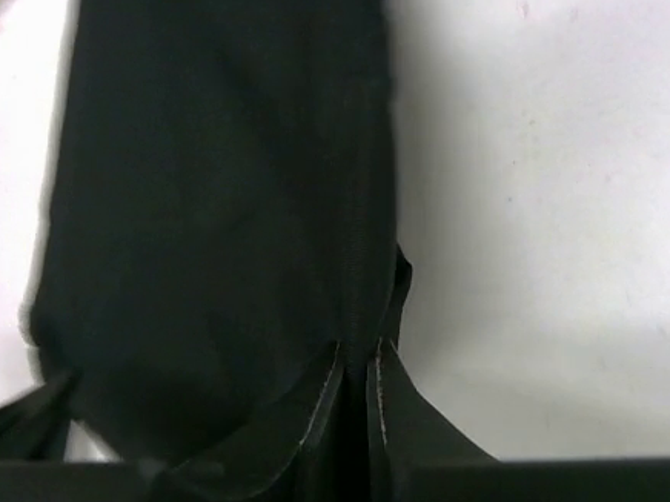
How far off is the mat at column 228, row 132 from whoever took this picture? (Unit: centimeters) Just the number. 31.9
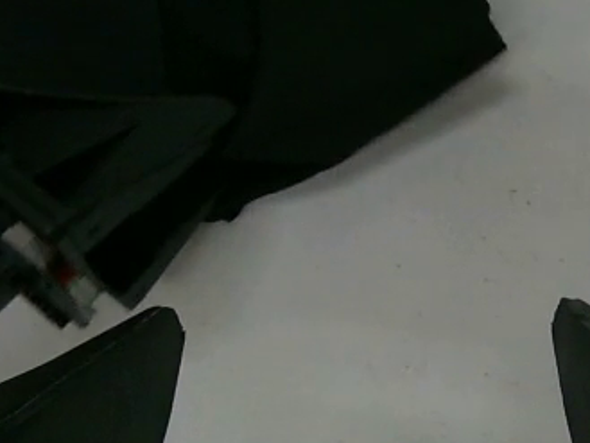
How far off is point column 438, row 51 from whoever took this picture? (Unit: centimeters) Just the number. 26.9
